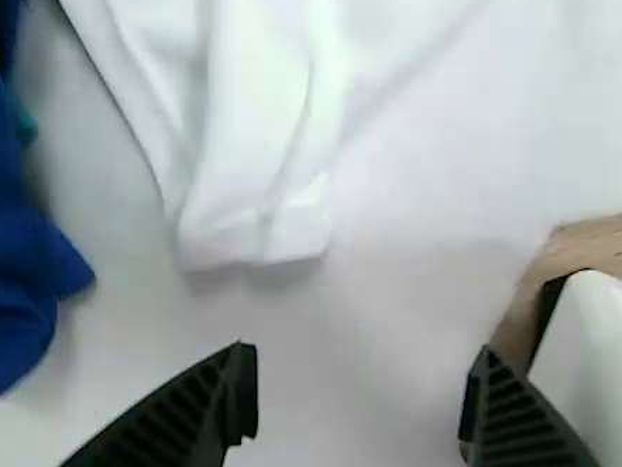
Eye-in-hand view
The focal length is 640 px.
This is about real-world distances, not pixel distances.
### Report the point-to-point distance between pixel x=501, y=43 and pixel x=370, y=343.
10.1 centimetres

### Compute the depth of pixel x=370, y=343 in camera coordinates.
21.6 centimetres

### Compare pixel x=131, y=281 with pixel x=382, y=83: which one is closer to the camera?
pixel x=382, y=83

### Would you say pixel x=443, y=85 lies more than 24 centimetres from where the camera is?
no

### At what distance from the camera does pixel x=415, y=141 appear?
19.4 centimetres

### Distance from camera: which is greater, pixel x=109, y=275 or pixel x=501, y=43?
pixel x=109, y=275

